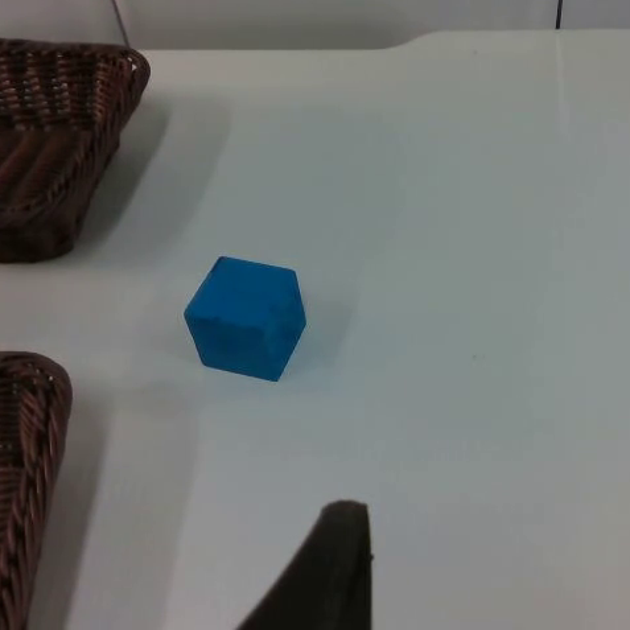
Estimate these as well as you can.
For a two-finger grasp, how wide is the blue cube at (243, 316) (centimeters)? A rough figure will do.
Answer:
Roughly 7 centimeters
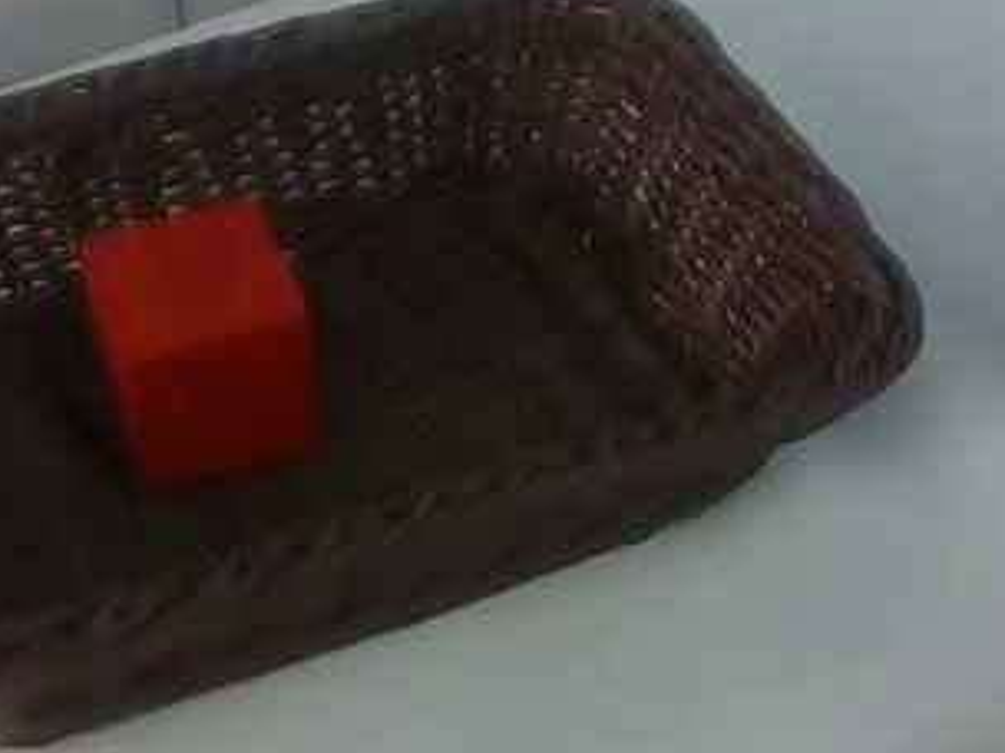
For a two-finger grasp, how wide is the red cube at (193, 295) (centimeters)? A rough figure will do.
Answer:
Roughly 5 centimeters
